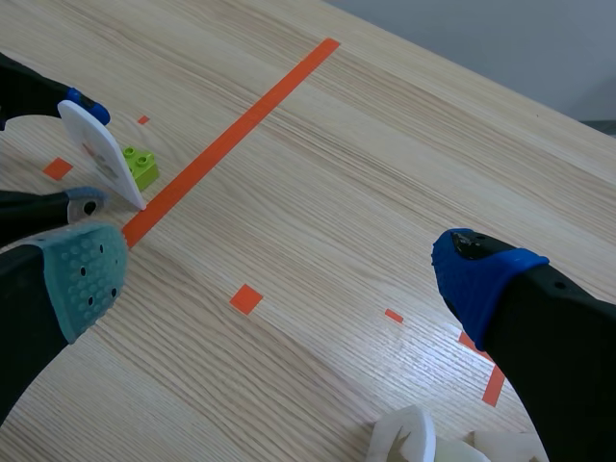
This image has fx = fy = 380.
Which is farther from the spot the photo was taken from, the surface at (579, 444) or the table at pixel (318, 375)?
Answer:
The farther one is the table at pixel (318, 375).
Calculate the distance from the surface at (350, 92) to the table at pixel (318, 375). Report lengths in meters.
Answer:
About 0.304 m, straight-line.
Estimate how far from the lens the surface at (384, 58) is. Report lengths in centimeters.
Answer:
Approximately 46.1 cm.
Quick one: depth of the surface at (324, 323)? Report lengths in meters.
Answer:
Approximately 0.300 m.
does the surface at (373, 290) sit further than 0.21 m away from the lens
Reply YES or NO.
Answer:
YES
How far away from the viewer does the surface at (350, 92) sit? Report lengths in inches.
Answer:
It's 16.8 in away.
